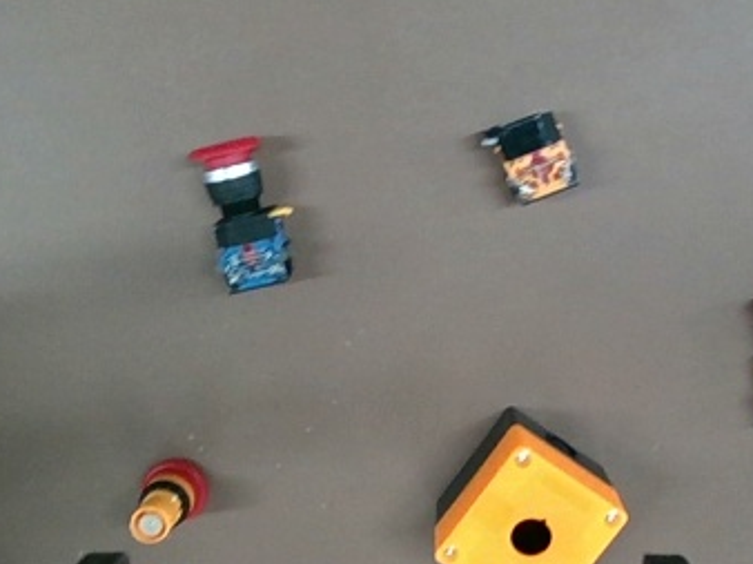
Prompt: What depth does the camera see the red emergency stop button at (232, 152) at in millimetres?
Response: Looks like 439mm.

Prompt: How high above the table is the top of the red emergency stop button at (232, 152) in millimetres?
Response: It reaches 31mm.

